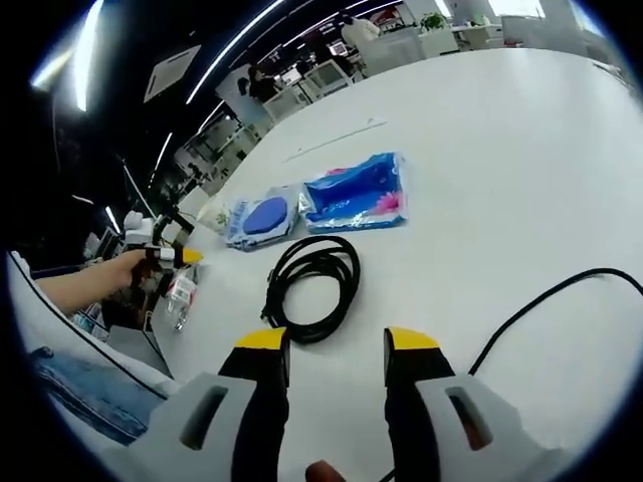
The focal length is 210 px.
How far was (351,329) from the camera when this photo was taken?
0.162 metres

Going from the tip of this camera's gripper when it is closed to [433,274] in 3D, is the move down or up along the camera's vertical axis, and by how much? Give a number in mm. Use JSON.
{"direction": "up", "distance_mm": 24}

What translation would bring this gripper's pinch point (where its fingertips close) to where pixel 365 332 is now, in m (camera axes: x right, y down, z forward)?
(0.015, 0.022, 0.026)

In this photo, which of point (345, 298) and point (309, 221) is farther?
point (309, 221)

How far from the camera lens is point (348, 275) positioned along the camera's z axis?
18.4 centimetres

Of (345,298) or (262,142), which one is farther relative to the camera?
(262,142)

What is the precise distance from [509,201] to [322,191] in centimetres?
21.7

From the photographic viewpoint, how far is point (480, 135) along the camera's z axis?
20.5 cm

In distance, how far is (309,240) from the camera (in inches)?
8.92

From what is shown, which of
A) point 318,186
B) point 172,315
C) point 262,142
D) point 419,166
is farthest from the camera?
point 262,142

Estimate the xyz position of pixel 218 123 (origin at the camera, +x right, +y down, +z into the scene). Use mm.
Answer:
(-2787, -2772, 4135)

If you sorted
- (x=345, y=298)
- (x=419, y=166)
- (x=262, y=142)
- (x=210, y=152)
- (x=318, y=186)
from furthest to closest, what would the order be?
(x=210, y=152) > (x=262, y=142) > (x=318, y=186) > (x=419, y=166) > (x=345, y=298)

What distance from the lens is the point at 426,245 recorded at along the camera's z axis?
0.170 metres

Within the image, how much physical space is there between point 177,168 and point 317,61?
14.025 ft

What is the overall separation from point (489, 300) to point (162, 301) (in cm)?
79.3

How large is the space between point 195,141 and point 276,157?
5.243m

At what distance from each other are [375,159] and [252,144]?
14.571ft

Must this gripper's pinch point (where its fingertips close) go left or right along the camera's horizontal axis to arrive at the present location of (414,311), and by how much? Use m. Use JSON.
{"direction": "right", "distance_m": 0.051}

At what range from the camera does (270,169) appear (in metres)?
0.548

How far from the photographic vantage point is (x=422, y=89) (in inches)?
14.85

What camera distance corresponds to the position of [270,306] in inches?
7.99

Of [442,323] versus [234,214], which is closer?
[442,323]

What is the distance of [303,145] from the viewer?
0.516 m

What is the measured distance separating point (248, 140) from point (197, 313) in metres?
4.377

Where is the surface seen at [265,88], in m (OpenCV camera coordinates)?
(-1.070, -2.383, 2.714)

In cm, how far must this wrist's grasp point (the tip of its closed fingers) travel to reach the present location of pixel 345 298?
4.0

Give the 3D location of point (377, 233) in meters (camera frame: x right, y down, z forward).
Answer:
(0.046, -0.002, 0.210)
